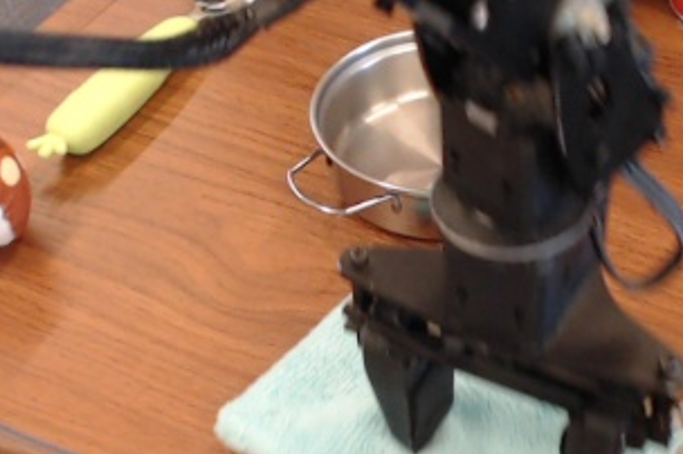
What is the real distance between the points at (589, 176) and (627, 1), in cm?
4.5
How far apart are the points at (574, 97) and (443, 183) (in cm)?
6.1
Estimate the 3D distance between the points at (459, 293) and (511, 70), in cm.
10.0
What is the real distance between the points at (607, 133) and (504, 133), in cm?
2.3
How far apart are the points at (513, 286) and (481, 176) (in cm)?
3.5
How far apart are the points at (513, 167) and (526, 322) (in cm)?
5.5
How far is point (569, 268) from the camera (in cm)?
35.2
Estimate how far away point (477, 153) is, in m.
0.313
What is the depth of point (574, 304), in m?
0.368
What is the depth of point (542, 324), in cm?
34.8
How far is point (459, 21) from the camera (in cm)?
24.5
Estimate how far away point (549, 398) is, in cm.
37.8
